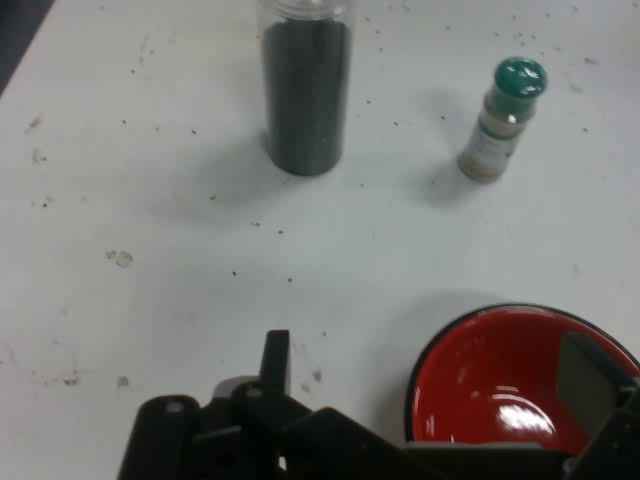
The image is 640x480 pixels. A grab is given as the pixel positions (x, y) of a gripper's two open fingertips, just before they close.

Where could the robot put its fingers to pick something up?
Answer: [[470, 90], [548, 118]]

